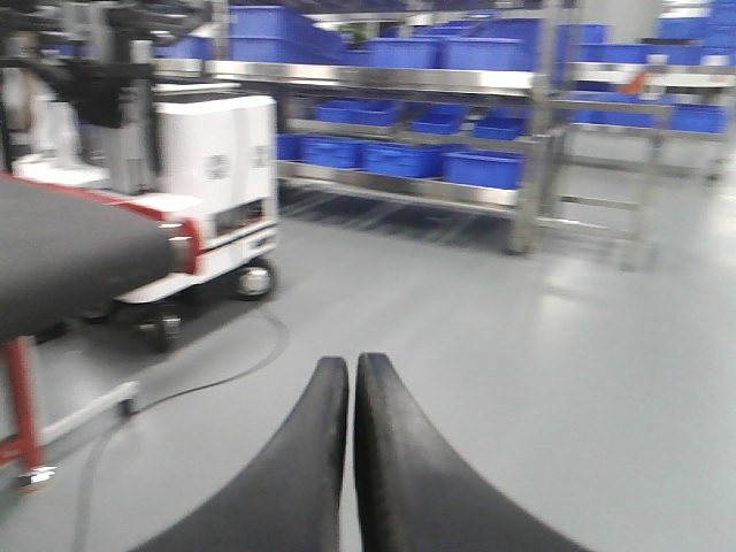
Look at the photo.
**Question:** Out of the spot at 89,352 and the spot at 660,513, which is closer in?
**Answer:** The spot at 660,513

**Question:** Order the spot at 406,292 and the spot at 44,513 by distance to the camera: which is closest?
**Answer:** The spot at 44,513

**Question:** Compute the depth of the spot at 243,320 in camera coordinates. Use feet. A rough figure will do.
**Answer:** 7 feet

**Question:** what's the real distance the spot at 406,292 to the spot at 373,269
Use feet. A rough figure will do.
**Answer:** 1 foot

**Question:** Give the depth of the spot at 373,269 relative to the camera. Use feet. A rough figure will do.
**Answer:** 9 feet

